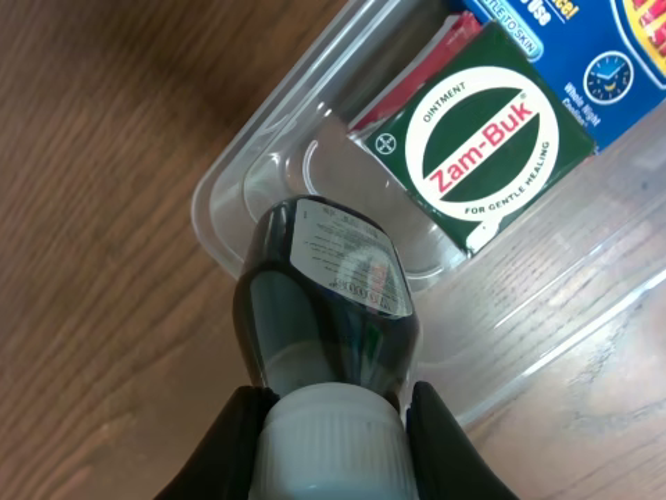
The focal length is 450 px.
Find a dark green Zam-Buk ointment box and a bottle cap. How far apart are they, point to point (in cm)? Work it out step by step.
Dark green Zam-Buk ointment box: pixel (484, 139), depth ≈ 16.4 cm
Bottle cap: pixel (333, 443), depth ≈ 6.8 cm
Gap across the image ≈ 9.1 cm
Depth gap = 16.4 - 6.8 = 9.6 cm
Distance = sqrt(gap across the image^2 + depth gap^2) = sqrt(9.1^2 + 9.6^2) = 13.2 cm
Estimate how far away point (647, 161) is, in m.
0.23
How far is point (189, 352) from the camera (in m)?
0.29
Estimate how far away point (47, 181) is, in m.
0.26
